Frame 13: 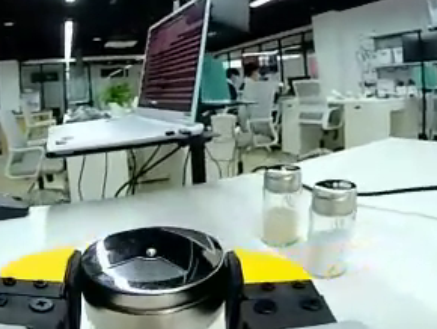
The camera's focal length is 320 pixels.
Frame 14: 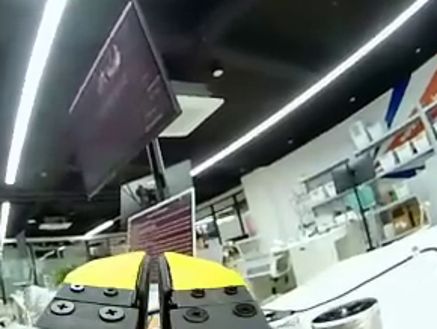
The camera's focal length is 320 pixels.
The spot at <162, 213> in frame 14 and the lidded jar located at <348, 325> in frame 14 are 69.1cm apart.
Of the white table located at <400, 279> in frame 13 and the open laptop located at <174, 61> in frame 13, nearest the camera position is the white table.
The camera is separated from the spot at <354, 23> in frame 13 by 451.1cm.
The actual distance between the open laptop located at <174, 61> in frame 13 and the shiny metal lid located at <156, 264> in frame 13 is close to 57.9cm.
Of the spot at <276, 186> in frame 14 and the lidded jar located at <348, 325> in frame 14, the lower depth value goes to the lidded jar located at <348, 325> in frame 14.
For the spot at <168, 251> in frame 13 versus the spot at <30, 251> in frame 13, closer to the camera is the spot at <168, 251> in frame 13.
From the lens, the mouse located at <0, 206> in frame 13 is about 41.4cm away.
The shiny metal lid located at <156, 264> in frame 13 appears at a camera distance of 10.4cm.
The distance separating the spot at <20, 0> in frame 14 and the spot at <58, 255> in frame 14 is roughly 398.1cm.
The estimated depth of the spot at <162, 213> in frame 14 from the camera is 83.8cm.
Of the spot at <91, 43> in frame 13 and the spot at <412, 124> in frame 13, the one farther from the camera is the spot at <91, 43> in frame 13.
